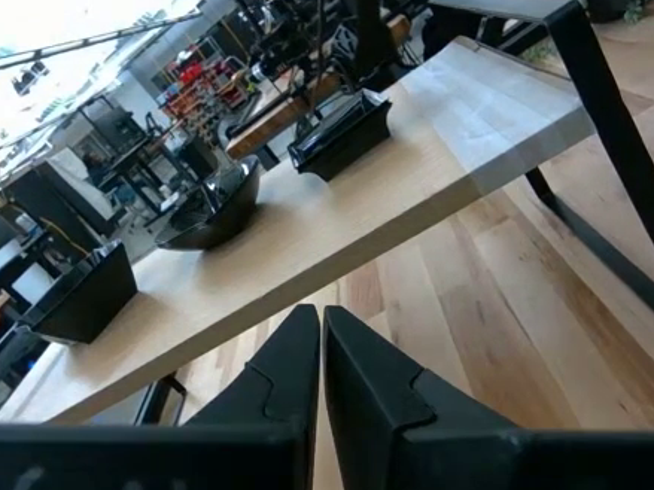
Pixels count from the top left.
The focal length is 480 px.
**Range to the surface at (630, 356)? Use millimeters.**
Roughly 270 mm.

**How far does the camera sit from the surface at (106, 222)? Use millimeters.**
Roughly 3240 mm.

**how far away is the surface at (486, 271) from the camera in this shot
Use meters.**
Roughly 0.394 m.

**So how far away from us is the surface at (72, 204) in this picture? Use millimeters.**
Roughly 3137 mm.

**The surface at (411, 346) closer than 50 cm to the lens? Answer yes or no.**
Yes.

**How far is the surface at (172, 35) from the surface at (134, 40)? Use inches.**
Roughly 10.3 in.

